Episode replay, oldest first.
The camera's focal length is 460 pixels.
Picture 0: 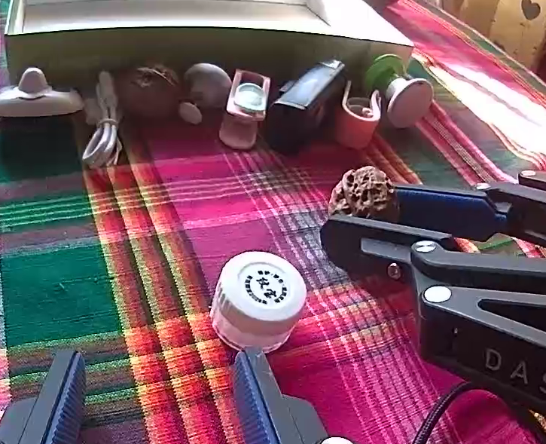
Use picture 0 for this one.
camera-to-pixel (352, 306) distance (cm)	16.2
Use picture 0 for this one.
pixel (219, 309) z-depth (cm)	13.5
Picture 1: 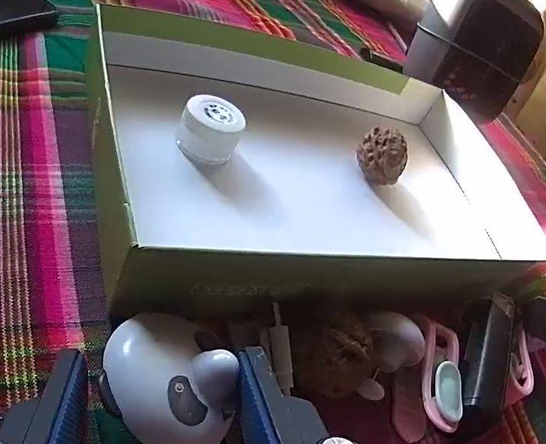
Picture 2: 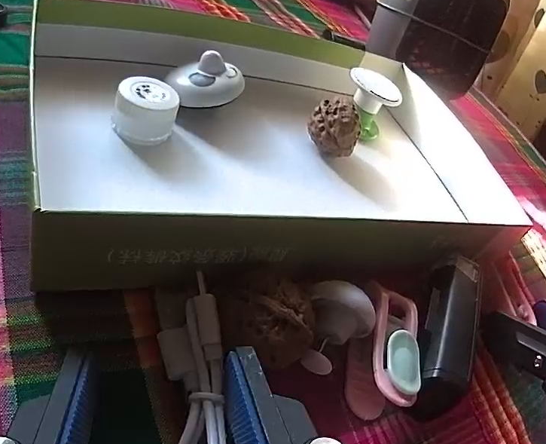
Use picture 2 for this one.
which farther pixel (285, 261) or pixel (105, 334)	pixel (285, 261)
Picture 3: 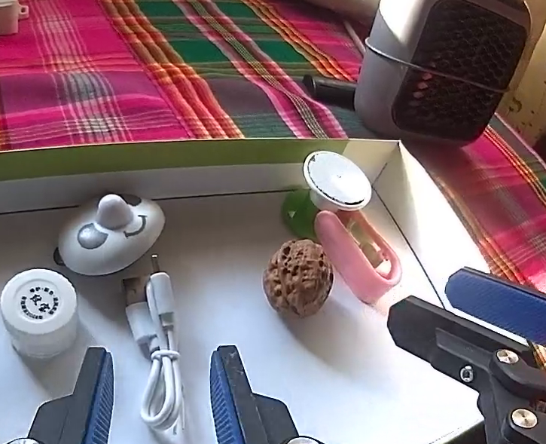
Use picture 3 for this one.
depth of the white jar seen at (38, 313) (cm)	13.5
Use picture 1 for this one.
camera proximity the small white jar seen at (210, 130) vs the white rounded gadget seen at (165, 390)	white rounded gadget
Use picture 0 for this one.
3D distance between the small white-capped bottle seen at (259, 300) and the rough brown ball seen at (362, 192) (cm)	6.6
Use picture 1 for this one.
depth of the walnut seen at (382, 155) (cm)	23.5
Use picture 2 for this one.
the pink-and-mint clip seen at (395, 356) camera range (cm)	14.2
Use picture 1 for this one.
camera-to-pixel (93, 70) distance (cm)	17.6
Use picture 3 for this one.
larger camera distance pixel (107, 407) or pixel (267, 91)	pixel (267, 91)
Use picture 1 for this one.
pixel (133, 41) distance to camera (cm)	21.2
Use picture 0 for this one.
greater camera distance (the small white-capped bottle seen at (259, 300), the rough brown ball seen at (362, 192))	rough brown ball
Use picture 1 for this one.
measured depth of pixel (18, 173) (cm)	15.2
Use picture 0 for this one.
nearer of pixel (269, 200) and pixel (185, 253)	pixel (185, 253)
